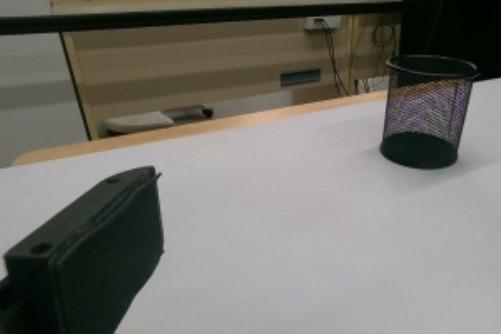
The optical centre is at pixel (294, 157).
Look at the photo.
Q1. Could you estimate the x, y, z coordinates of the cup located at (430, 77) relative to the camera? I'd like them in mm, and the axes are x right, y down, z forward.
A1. (122, -72, 327)

